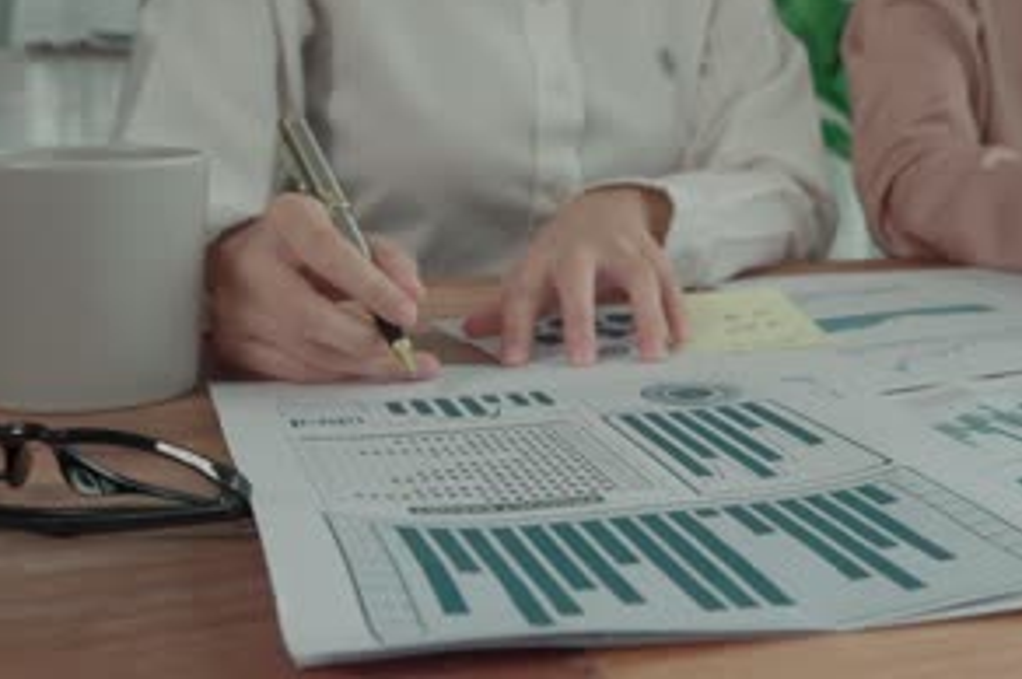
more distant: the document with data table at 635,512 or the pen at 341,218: The pen.
